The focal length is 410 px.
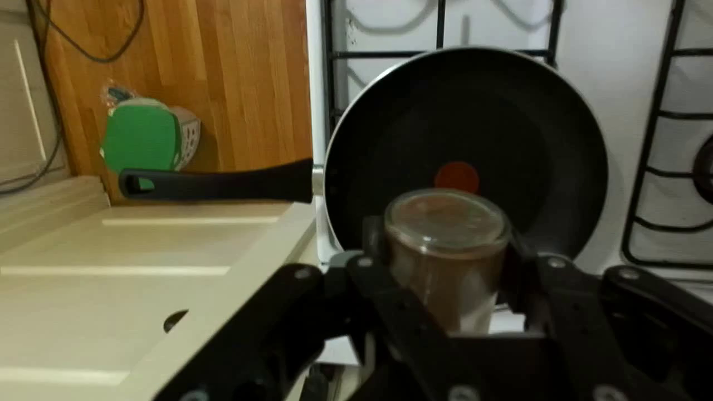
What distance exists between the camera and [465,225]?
0.149 meters

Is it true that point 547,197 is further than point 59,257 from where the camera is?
No

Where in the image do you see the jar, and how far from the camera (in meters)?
[448, 225], 0.149 meters

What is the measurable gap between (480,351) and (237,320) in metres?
0.057

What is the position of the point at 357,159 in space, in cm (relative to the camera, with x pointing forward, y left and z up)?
(42.1, 0.0, 4.4)

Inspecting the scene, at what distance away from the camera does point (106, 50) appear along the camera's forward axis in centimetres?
149.0

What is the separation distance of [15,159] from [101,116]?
31.3 centimetres

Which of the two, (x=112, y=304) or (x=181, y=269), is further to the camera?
(x=181, y=269)

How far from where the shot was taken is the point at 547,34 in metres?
0.417

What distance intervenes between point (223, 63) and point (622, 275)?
151.2 centimetres

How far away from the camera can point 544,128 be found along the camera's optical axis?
0.390 metres

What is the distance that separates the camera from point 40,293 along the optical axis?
38.86 inches

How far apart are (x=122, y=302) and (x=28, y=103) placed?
3.522 feet

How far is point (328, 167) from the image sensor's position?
399mm

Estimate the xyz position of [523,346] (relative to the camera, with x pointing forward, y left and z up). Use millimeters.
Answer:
(93, -38, -33)

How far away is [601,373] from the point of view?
0.242 feet

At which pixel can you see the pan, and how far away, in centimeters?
[473, 117], 40.3 centimeters

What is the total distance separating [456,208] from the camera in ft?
0.525

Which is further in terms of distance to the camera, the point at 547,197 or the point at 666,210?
the point at 666,210
